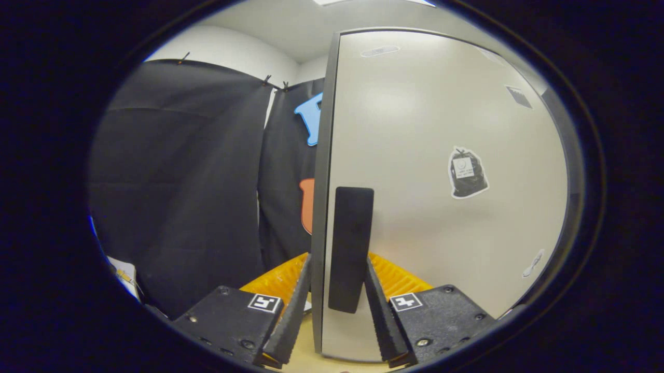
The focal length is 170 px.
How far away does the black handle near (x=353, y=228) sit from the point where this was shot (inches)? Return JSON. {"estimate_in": 5.3}
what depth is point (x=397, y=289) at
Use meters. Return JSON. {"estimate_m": 0.077}
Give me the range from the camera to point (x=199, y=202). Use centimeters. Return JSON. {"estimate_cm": 35.5}
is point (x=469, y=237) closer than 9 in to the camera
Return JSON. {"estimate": true}
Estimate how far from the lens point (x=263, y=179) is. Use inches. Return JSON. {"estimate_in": 19.0}
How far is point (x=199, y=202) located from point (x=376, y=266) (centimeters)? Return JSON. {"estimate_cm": 47.6}
